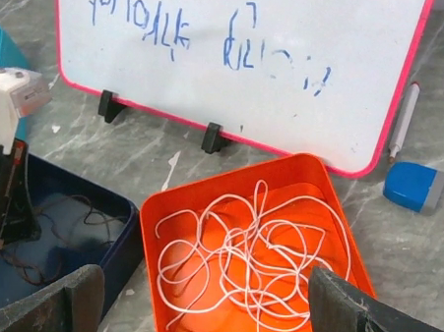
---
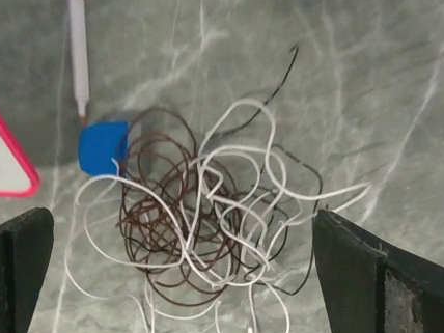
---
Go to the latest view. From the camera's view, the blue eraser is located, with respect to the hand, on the left.
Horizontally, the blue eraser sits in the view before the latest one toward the right.
